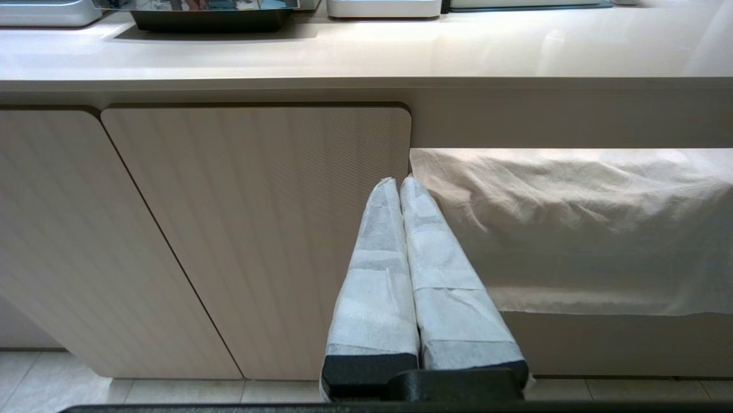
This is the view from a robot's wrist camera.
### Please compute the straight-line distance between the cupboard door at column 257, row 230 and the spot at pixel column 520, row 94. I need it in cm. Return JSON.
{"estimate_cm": 44.8}

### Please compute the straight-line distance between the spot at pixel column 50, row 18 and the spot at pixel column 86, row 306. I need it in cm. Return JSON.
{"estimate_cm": 59.1}

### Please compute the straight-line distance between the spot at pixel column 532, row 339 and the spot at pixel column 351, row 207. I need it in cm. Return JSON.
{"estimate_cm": 62.9}

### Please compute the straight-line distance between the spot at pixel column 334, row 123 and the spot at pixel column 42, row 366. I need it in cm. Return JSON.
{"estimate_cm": 131.0}

